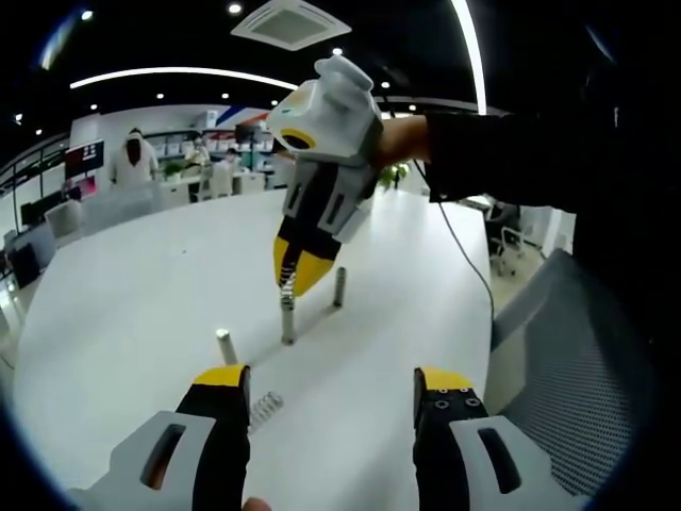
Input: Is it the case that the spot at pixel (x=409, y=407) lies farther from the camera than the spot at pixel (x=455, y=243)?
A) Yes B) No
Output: B
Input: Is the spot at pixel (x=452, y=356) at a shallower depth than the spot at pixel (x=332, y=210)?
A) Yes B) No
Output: B
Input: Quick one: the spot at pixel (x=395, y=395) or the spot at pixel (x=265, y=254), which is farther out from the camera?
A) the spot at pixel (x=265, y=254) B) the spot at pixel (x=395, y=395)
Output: A
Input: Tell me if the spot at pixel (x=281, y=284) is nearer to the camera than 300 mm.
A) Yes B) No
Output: A
